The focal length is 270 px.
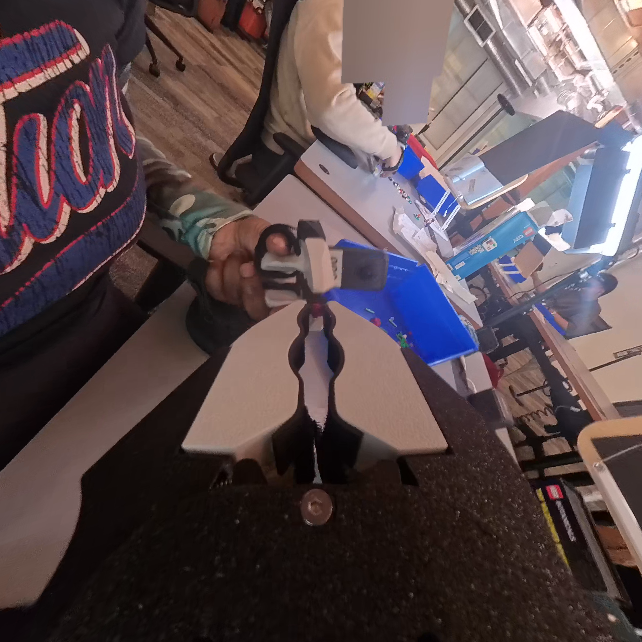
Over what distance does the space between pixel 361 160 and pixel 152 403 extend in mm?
1040

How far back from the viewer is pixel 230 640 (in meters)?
0.036

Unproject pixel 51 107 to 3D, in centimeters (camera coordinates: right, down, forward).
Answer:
(-14.0, -11.1, 14.0)

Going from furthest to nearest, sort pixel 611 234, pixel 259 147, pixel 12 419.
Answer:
pixel 259 147, pixel 611 234, pixel 12 419

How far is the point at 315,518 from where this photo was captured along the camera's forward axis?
0.053m

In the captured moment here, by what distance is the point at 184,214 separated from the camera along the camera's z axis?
10.28 inches

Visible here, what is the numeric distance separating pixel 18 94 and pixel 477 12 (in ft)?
23.669

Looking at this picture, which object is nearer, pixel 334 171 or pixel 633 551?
pixel 633 551

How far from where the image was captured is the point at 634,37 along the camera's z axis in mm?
3042

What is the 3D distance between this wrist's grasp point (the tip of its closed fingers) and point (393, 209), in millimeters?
918

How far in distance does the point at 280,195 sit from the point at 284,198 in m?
0.011

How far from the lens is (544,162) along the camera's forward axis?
0.990 metres

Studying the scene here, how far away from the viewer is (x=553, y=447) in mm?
2355

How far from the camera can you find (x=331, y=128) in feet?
2.578

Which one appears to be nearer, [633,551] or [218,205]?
[218,205]

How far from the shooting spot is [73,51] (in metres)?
0.144

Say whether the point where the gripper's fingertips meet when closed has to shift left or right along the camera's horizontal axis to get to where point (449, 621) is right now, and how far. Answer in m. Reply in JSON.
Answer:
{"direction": "right", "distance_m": 0.020}

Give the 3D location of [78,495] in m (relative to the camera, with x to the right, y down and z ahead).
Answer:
(-0.162, 0.117, 0.180)

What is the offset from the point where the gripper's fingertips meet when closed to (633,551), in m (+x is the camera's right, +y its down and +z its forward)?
(0.401, 0.302, 0.199)

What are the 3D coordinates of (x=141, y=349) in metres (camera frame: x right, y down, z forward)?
(-0.166, 0.027, 0.250)

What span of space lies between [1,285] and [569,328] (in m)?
3.559

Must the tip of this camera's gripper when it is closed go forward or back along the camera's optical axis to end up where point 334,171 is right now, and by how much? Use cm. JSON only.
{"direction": "forward", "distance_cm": 61.4}

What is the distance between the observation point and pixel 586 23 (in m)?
2.955

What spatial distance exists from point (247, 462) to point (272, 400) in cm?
1.8

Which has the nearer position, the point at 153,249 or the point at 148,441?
the point at 148,441

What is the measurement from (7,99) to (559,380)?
7.426 feet

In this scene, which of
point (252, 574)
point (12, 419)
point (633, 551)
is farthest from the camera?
point (633, 551)
